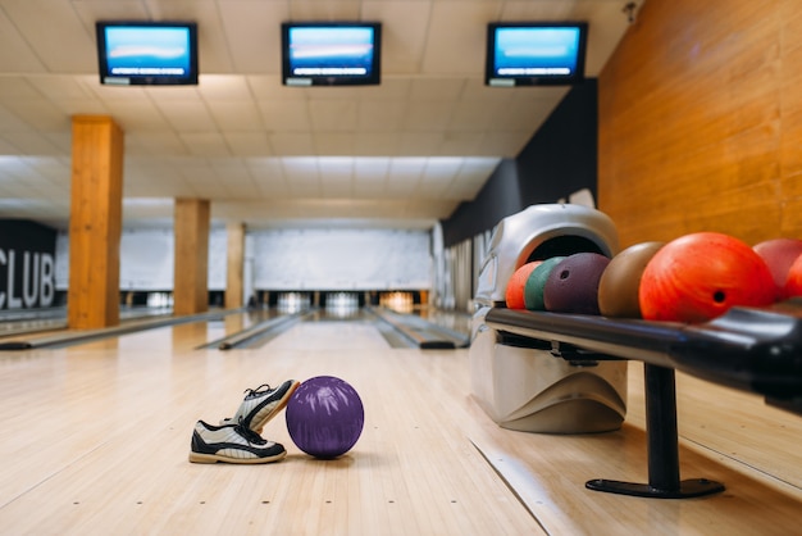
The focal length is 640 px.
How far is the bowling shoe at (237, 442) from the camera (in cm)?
168.8
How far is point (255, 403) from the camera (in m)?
1.702
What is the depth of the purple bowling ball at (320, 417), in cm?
171.6
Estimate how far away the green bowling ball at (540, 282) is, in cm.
189.4
